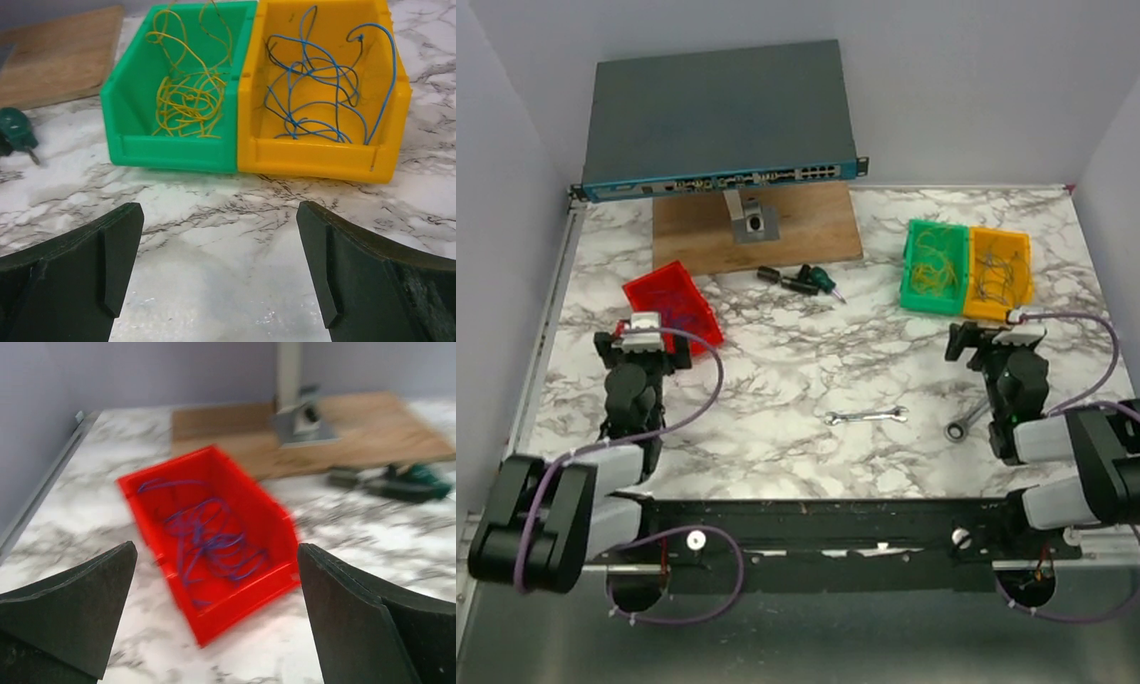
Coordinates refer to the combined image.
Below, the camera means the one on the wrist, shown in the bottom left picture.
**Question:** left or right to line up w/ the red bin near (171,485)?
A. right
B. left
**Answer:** B

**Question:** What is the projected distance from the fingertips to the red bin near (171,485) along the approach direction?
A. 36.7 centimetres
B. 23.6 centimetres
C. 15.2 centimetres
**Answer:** C

